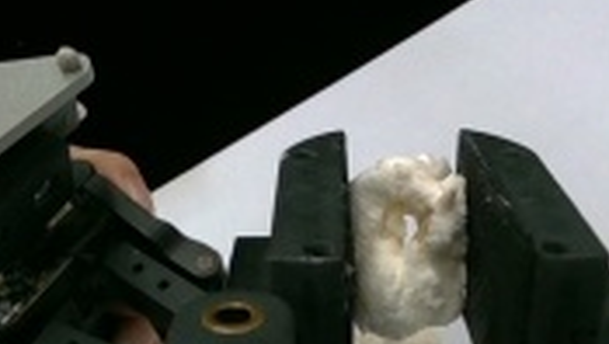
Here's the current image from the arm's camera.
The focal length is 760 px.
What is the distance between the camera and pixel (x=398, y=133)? approximately 0.417 m
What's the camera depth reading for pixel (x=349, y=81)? approximately 0.497 m
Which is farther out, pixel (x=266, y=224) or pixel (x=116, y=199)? pixel (x=266, y=224)
